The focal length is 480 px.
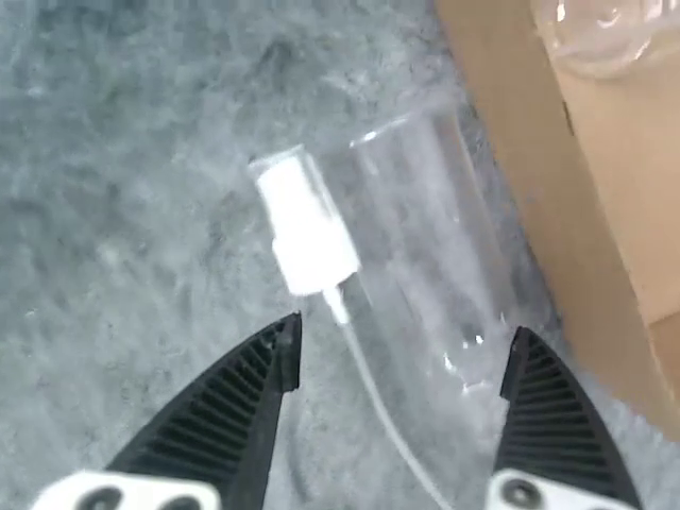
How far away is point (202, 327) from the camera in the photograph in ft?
0.537

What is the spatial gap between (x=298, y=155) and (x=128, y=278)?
0.068 meters

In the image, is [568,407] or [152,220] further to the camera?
[152,220]

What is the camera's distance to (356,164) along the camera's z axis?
161 millimetres

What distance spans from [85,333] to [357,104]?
117mm

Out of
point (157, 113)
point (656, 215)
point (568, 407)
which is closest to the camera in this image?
point (568, 407)

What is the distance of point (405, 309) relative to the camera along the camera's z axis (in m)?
0.177

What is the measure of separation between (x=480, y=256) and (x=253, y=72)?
0.101 m

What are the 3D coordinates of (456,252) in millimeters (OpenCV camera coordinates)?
(39, -1, 175)

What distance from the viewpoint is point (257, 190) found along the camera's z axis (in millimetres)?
158

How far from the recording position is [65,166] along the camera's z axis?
148 millimetres

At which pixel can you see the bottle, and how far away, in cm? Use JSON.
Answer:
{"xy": [425, 218], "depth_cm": 17.0}

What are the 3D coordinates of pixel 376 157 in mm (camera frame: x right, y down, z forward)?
(9, -33, 162)

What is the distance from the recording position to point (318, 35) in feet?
0.500

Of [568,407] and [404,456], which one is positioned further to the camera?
[404,456]

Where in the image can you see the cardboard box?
[536, 182]

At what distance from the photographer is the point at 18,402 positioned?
15.9 cm

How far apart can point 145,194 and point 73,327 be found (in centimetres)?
5.0

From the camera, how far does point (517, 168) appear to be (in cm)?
16.2
